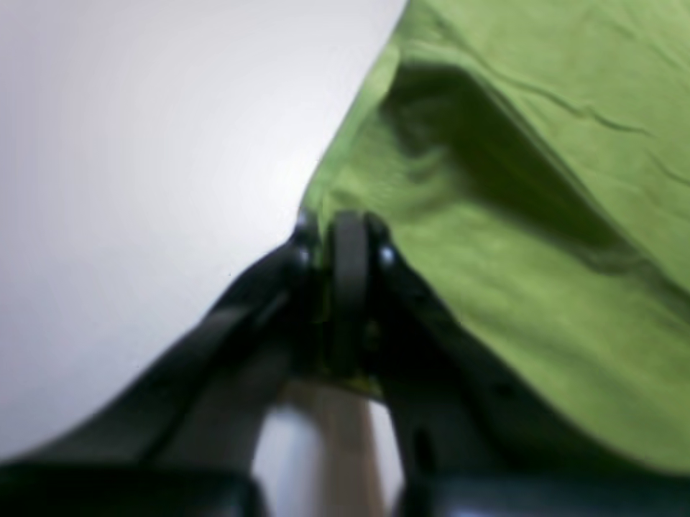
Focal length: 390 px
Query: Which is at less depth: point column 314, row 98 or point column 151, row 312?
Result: point column 151, row 312
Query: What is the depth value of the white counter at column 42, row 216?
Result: 11.4 cm
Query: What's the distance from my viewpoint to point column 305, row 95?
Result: 14.4 cm
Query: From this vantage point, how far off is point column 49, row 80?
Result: 12.6 cm
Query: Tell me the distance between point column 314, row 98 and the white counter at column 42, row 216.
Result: 9.7 cm
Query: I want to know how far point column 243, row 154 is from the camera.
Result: 13.3 cm
